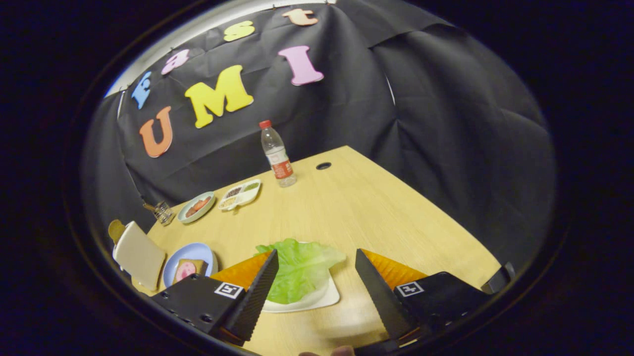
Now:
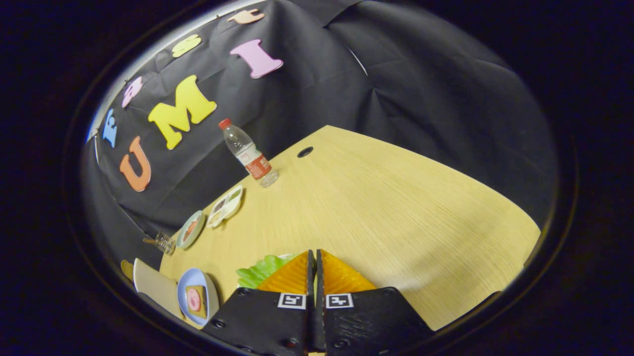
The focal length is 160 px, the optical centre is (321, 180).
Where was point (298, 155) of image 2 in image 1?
[317, 167]
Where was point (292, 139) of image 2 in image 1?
[312, 150]
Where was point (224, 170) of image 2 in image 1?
[242, 161]
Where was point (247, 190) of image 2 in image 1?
[264, 185]
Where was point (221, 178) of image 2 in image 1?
[236, 168]
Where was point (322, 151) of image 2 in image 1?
[338, 168]
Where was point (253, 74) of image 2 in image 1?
[294, 81]
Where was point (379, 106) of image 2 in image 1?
[397, 137]
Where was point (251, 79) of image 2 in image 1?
[291, 85]
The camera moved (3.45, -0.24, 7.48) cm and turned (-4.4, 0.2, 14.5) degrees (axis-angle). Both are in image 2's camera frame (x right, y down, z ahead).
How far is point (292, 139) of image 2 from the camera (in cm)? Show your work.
Same point in image 1: (312, 150)
Lens distortion: too large to triangulate
Depth: about 74.0 cm
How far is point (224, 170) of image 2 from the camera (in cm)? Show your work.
Same point in image 1: (242, 161)
Lens distortion: too large to triangulate
Depth: about 67.9 cm
